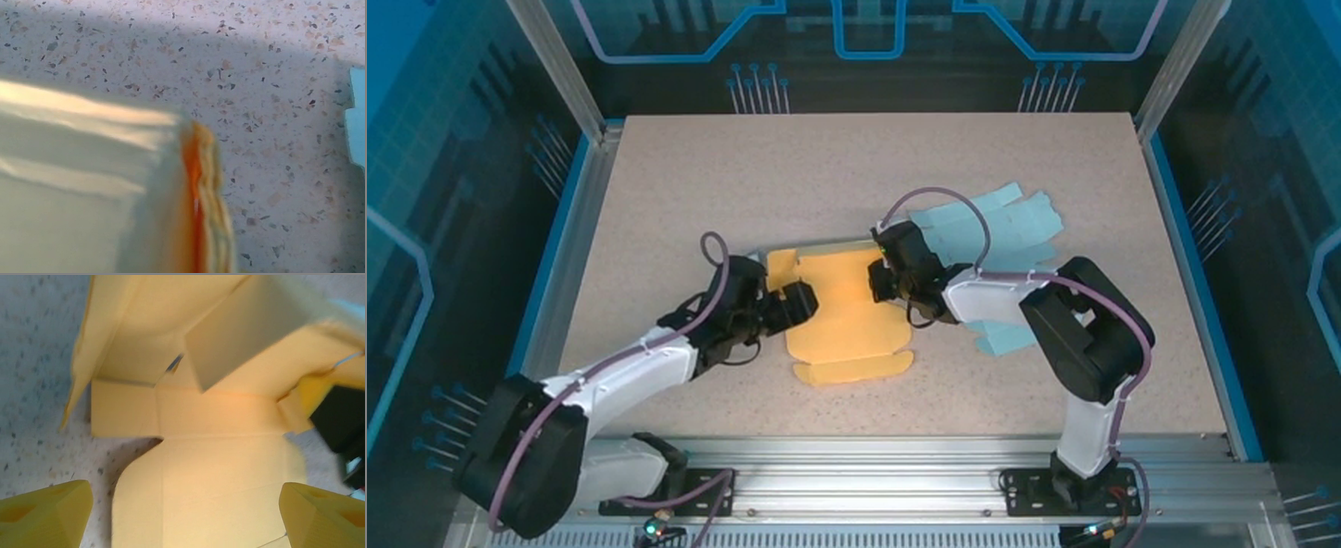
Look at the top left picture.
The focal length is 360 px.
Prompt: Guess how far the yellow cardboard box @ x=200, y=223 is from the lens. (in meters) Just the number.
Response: 0.116

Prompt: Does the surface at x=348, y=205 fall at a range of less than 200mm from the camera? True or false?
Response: True.

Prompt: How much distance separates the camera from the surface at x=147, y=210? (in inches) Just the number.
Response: 4.7

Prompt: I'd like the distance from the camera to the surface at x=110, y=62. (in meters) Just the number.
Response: 0.154

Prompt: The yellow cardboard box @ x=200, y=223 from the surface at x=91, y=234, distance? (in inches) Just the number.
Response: 1.4

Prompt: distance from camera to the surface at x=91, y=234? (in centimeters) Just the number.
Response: 11.5

